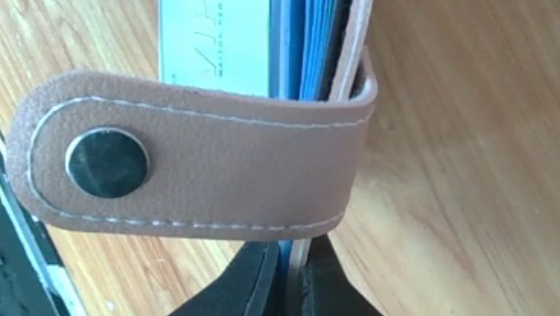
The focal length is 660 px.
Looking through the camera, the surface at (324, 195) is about 10.2 centimeters away.
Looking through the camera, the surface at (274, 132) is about 9.6 centimeters away.
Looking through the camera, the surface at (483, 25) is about 17.7 centimeters away.
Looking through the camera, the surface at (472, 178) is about 18.8 centimeters away.
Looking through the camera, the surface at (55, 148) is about 8.5 centimeters away.
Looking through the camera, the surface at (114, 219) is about 9.0 centimeters away.
